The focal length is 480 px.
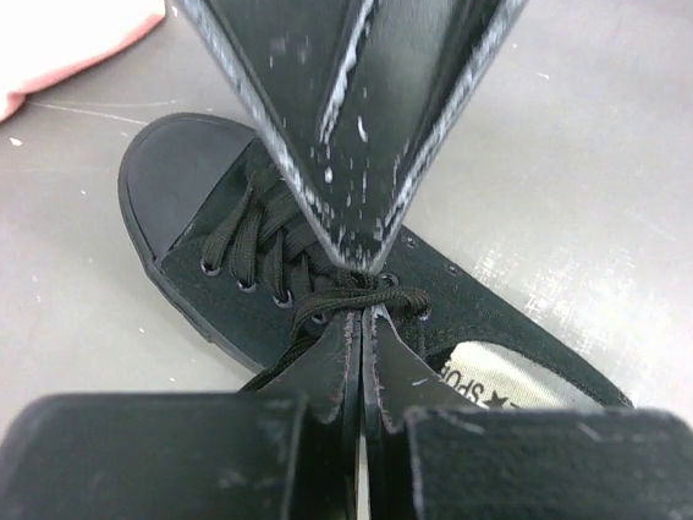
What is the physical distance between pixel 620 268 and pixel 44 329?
0.900 ft

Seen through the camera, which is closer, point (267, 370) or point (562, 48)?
point (267, 370)

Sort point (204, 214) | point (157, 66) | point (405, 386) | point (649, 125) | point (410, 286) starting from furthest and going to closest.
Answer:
point (157, 66) > point (649, 125) > point (204, 214) > point (410, 286) > point (405, 386)

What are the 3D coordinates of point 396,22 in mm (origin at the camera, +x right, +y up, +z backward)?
(9, 44, -86)

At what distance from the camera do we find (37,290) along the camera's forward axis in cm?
23.4

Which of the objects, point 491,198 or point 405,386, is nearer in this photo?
point 405,386

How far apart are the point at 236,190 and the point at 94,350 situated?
10.6 cm

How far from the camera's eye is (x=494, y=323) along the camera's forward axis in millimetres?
163

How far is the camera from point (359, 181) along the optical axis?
10.5 centimetres

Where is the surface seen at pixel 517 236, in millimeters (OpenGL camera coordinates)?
(82, 11, -227)

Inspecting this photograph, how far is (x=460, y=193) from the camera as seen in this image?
9.25 inches

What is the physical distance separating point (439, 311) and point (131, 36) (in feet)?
0.75

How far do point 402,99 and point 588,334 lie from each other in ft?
0.55

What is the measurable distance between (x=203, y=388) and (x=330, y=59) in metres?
0.17

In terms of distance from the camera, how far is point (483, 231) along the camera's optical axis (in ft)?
0.75

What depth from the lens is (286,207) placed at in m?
0.18

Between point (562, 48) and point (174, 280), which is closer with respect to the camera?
point (174, 280)

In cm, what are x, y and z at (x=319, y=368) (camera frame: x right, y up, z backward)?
(-0.5, -2.1, -9.1)

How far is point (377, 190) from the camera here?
0.350 feet

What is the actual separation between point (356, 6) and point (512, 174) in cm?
17.1

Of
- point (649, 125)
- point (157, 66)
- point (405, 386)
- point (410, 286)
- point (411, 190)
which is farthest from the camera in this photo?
point (157, 66)

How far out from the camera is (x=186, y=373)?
8.64 inches

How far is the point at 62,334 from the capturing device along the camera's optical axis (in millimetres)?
228
